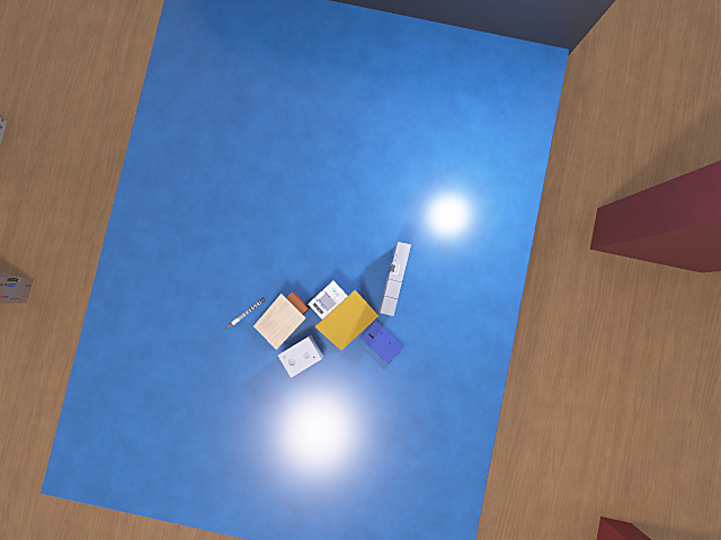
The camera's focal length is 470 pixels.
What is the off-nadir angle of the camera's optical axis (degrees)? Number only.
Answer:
4
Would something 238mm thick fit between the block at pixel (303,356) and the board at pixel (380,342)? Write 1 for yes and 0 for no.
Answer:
0
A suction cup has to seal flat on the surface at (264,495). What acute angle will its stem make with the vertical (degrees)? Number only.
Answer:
0
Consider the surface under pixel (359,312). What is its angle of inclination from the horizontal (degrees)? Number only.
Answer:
43
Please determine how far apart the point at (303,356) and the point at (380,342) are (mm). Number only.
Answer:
202
